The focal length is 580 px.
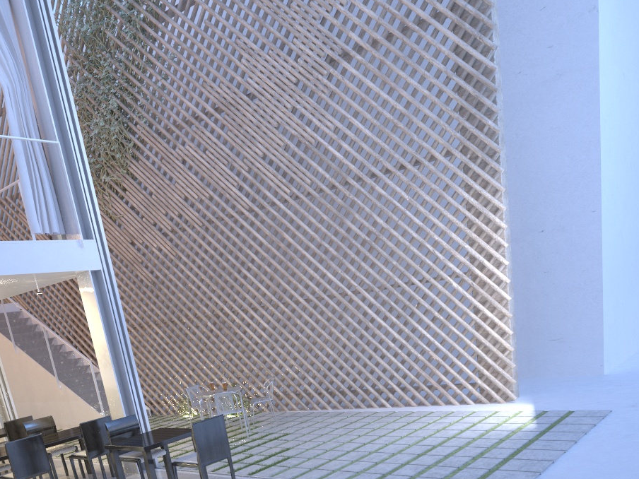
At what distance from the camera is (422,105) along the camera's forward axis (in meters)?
4.39

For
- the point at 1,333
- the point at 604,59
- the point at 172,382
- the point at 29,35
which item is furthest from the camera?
the point at 1,333

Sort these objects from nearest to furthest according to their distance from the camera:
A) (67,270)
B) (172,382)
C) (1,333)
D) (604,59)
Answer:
(67,270)
(604,59)
(172,382)
(1,333)

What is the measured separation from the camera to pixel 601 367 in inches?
179

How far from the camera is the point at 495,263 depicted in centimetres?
417

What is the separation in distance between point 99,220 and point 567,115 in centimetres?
337

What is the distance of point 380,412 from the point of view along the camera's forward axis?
4.27m

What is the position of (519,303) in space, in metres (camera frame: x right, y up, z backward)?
(1.66, -0.50, -4.99)

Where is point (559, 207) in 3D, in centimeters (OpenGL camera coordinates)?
(182, 22, -485)

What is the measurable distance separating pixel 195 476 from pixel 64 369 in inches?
143

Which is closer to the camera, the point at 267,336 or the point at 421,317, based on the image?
the point at 421,317

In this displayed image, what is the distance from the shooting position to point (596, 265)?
4.64 metres

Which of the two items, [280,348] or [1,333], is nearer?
[280,348]

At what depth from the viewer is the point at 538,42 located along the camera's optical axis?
5030 mm

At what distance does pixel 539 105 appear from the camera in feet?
16.4

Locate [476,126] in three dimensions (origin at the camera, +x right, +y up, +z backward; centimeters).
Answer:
(100, 66, -427)

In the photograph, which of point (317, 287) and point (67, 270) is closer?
point (67, 270)

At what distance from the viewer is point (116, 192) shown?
6.09 meters

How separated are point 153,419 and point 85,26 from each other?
3.33 meters

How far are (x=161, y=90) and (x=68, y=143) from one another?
2089 millimetres

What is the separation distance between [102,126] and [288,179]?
1.77m

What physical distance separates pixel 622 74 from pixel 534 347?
2112 mm

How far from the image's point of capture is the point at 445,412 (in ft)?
12.8
